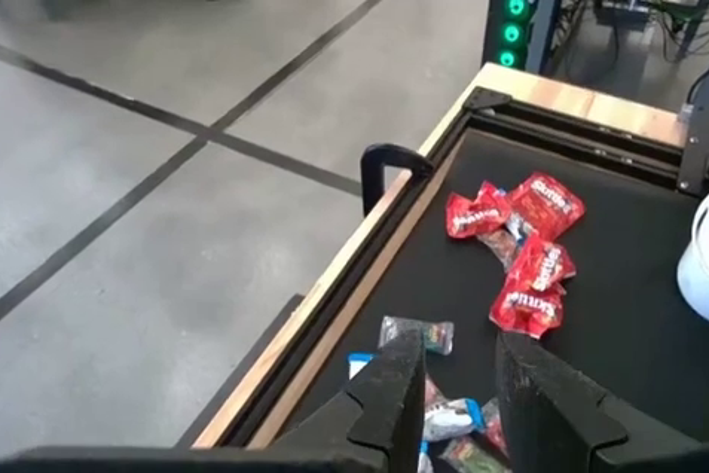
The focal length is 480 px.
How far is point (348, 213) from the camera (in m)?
1.82
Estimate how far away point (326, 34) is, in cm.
263.7
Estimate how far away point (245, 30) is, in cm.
265.9
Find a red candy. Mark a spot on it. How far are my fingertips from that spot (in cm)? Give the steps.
Where the fingertips would meet: pixel (465, 356), depth ~ 11.0 cm
Red candy: pixel (547, 207), depth ~ 60.4 cm
Ahead = object depth - fingertip depth = 60.4 - 11.0 = 49.4 cm
Right of the fingertips ~ 14.9 cm
Down from the fingertips ~ -10.0 cm
Distance = sqrt(ahead**2 + right**2 + down**2) = sqrt(49.4**2 + 14.9**2 + (-10.0)**2) = 52.6 cm
